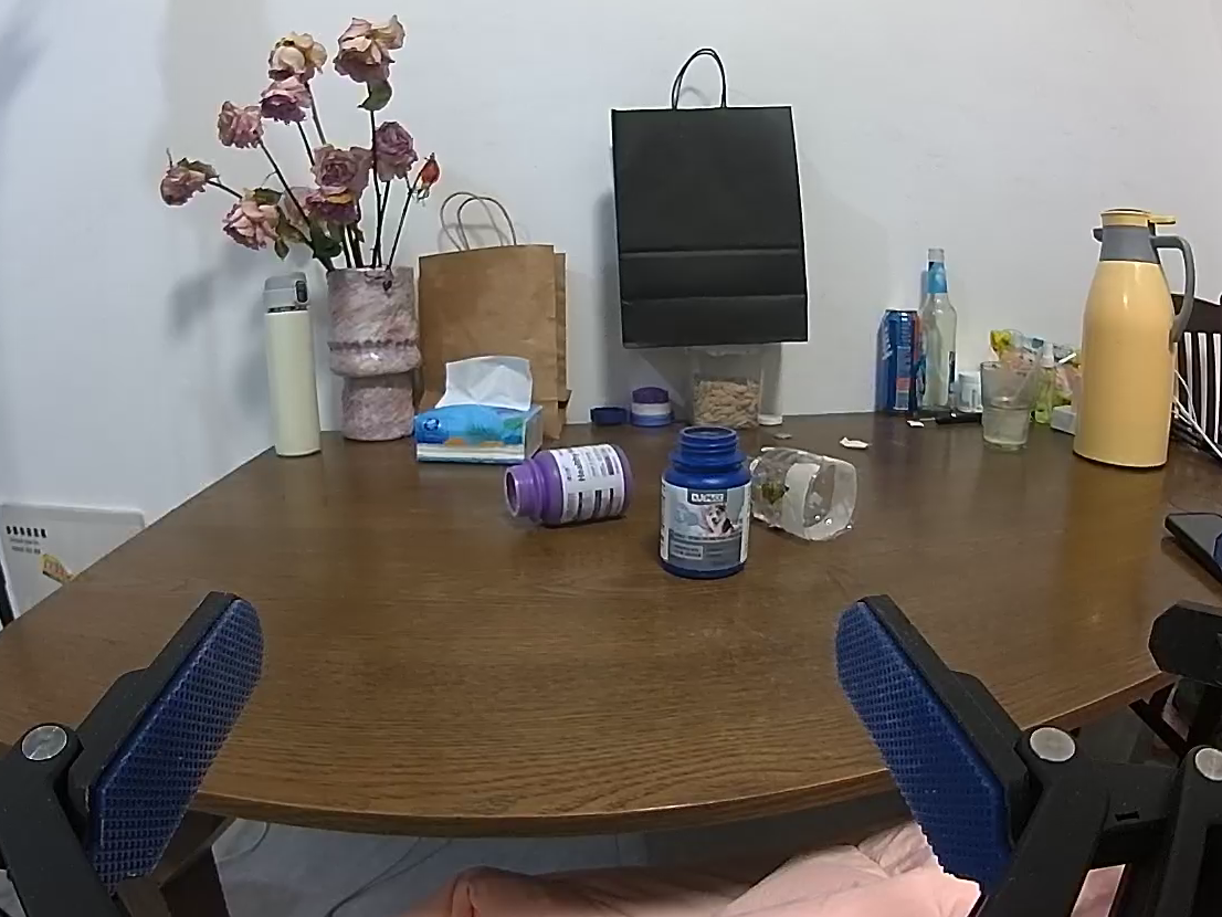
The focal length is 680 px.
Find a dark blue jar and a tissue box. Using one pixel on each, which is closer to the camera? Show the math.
Dark blue jar: at (704, 502), depth ≈ 44.1 cm
Tissue box: at (477, 422), depth ≈ 77.6 cm
Comparison: 44.1 < 77.6
Closer to the camera: dark blue jar
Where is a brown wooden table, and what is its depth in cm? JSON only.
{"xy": [442, 649], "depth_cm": 36.9}
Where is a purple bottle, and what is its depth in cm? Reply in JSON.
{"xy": [569, 485], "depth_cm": 54.8}
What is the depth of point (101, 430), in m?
1.033
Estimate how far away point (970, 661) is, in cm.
30.4
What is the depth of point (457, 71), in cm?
93.3
